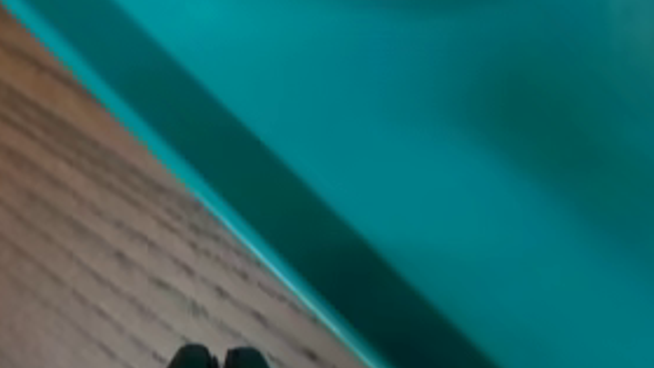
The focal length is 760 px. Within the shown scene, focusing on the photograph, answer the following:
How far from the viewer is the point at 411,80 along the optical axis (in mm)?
157

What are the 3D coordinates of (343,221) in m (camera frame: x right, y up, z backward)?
(0.003, -0.008, -0.164)

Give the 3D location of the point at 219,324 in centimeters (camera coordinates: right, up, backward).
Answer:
(-2.5, -3.2, -17.5)

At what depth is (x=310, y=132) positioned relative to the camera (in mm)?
163

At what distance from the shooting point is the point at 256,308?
172 mm

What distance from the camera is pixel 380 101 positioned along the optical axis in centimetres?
15.9

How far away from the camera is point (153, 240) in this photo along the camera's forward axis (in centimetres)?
17.5

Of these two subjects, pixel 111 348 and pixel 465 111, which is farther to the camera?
pixel 111 348

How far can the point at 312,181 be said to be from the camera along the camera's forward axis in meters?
0.164

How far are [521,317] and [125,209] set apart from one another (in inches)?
3.49

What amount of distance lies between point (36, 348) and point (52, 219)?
0.034 metres

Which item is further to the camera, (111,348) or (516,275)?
(111,348)

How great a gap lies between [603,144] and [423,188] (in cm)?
3.4

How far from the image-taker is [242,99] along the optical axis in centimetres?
16.4

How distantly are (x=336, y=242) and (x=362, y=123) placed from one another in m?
0.025

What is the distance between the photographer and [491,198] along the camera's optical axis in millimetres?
157

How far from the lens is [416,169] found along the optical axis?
0.159 metres

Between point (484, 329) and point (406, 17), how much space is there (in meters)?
0.064

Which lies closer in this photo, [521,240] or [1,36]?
[521,240]

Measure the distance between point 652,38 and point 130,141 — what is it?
0.109m

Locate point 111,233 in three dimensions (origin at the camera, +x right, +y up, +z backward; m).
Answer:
(-0.051, -0.012, -0.178)
